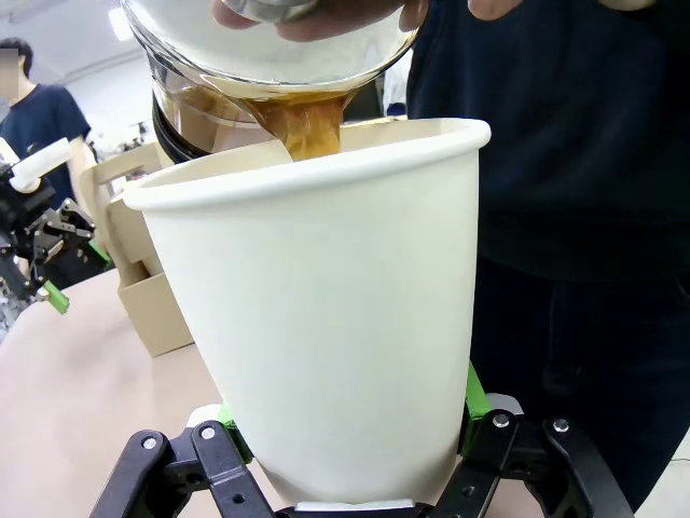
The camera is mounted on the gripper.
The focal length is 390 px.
How far away from the viewer does pixel column 40, row 187 sit? [centimeters] Number only.
34.2
is pixel column 157, row 412 closer than 20 centimeters to the camera
no
farther from camera: pixel column 77, row 421 or pixel column 336, row 419?
pixel column 77, row 421
